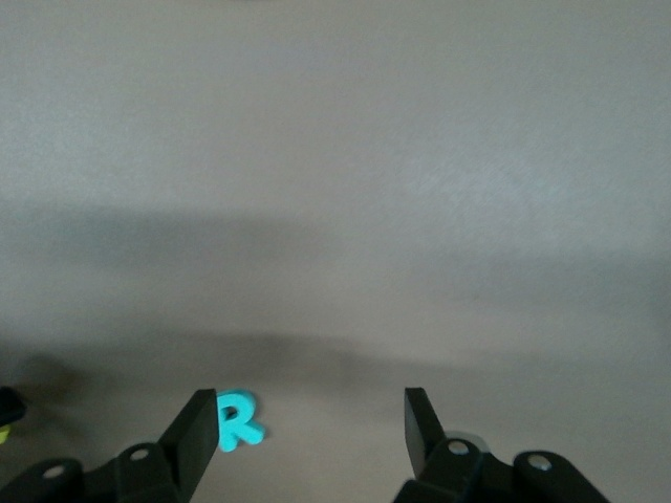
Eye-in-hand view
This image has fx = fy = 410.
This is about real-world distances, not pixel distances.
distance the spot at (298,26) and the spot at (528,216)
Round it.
17cm

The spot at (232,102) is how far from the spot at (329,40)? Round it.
6cm

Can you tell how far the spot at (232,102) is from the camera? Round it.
22cm

